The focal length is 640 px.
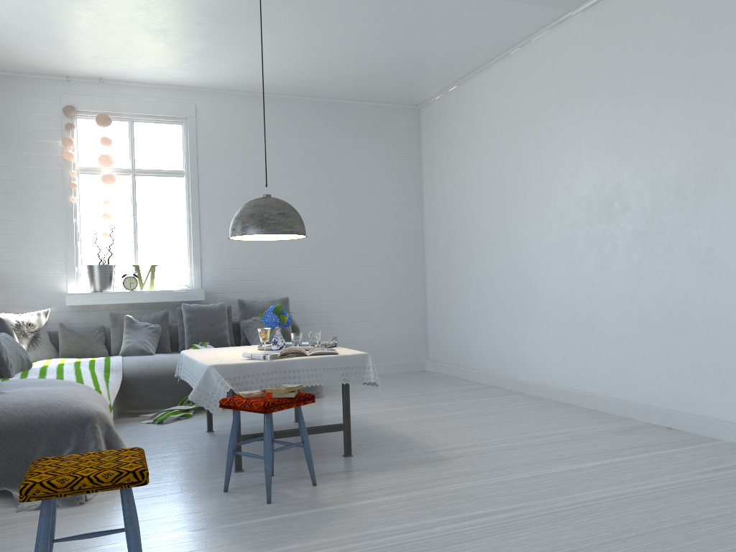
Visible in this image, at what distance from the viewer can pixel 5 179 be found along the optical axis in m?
7.01

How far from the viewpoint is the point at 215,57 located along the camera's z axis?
679cm

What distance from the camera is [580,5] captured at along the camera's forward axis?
18.9 ft

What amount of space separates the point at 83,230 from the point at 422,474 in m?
5.28

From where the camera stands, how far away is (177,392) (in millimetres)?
6322

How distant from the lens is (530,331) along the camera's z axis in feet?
22.0

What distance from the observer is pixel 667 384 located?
16.6 ft

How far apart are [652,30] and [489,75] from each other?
237 centimetres

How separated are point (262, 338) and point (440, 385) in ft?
11.4

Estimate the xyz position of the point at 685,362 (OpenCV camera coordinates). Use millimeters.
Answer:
(2434, 576, 4889)

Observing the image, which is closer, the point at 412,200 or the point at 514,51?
the point at 514,51

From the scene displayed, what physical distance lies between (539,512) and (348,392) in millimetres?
1629

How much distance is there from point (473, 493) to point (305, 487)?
3.25 feet

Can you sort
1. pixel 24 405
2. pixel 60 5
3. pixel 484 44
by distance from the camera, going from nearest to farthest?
pixel 24 405, pixel 60 5, pixel 484 44

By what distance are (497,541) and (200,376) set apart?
232cm

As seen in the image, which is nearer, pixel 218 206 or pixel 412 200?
pixel 218 206

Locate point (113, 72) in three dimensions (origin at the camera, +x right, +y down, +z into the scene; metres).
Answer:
(-2.85, -2.41, 7.12)

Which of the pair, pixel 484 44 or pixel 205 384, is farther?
pixel 484 44

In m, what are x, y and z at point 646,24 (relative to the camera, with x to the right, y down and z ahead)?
(2.24, -2.12, 5.13)

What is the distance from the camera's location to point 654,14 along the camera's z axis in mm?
5060

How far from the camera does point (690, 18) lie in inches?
187

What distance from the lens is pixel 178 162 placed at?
25.5 ft

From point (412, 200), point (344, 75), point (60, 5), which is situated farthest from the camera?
point (412, 200)
